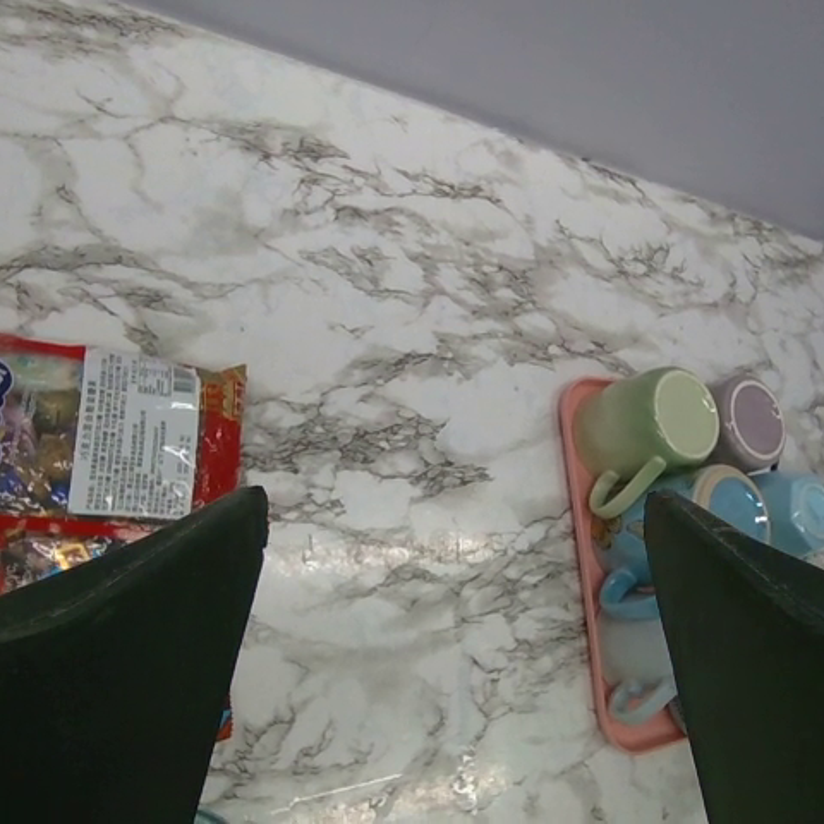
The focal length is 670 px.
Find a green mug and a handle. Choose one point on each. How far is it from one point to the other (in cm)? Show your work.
Green mug: pixel (651, 421), depth ≈ 50.7 cm
Handle: pixel (654, 699), depth ≈ 48.4 cm
Offset in the image plane ≈ 20.1 cm
Depth offset = 50.7 - 48.4 = 2.3 cm
Distance = sqrt(offset in the image plane^2 + depth offset^2) = sqrt(20.1^2 + 2.3^2) = 20.2 cm
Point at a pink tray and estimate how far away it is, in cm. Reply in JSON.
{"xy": [636, 739], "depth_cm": 53.0}
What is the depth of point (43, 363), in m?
0.351
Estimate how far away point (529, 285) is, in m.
0.596
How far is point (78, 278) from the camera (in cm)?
40.8
